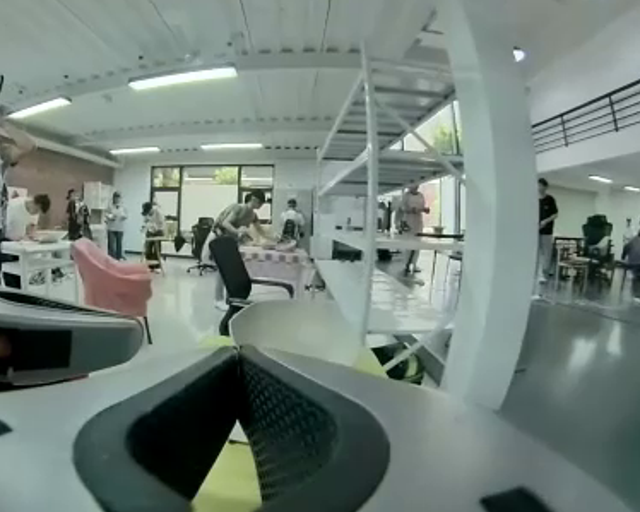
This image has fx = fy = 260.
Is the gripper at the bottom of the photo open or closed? The gripper looks closed, with its two dark fingers meeting at their tips.
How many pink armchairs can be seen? One
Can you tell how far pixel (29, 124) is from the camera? 246cm
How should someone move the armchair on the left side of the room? Hold it firmly by its sturdy frame and lift it rather than dragging it across the floor.
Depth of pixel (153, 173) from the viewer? 420cm
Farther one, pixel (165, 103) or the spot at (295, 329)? pixel (165, 103)
